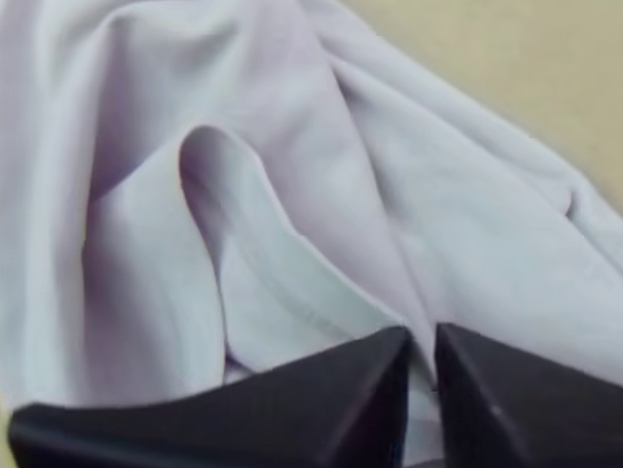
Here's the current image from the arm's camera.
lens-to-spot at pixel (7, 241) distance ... 0.158 m
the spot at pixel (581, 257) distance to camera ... 0.124 m
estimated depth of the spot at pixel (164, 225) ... 0.147 m
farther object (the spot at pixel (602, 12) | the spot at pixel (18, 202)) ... The spot at pixel (602, 12)
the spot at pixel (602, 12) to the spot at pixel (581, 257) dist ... 0.124 m
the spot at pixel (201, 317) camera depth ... 0.143 m
